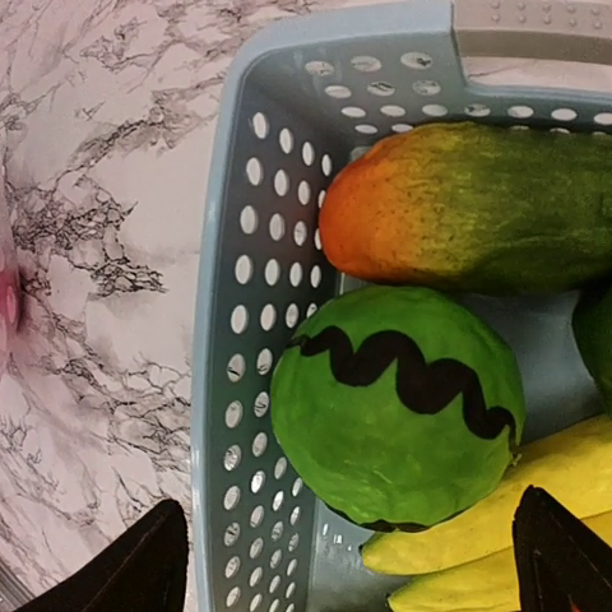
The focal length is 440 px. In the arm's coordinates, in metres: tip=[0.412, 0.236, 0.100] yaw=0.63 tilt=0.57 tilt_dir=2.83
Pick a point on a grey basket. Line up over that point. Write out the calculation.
Grey basket: at (325, 83)
Going straight down, the gripper lands at: (365, 501)
Gap right in the image ≈ -0.017 m
Gap up in the image ≈ 0.120 m
Image right, in the arm's axes = (cos(yaw), sin(yaw)) = (cos(0.63), sin(0.63)) = (0.808, 0.589)
Image up, in the arm's axes = (-sin(yaw), cos(yaw)) = (-0.589, 0.808)
Move = gap right × image right + gap up × image up = -0.017 × (0.808, 0.589) + 0.120 × (-0.589, 0.808) = (-0.084, 0.087) m
New position = tip + move = (0.412, 0.236) + (-0.084, 0.087) = (0.328, 0.323) m
Length of the move = √((-0.084)² + 0.087²) = 0.121 m
Lined up already (within 0.02 m)? 0.121 ≥ 0.02, so no
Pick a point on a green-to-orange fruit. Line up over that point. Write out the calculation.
Green-to-orange fruit: at (450, 207)
Going straight down, the gripper lands at: (365, 501)
Gap right in the image ≈ 0.018 m
Gap up in the image ≈ 0.079 m
Image right, in the arm's axes = (cos(yaw), sin(yaw)) = (cos(0.63), sin(0.63)) = (0.808, 0.589)
Image up, in the arm's axes = (-sin(yaw), cos(yaw)) = (-0.589, 0.808)
Move = gap right × image right + gap up × image up = 0.018 × (0.808, 0.589) + 0.079 × (-0.589, 0.808) = (-0.032, 0.074) m
New position = tip + move = (0.412, 0.236) + (-0.032, 0.074) = (0.380, 0.310) m
Length of the move = √((-0.032)² + 0.074²) = 0.081 m
Lined up already (within 0.02 m)? 0.081 ≥ 0.02, so no
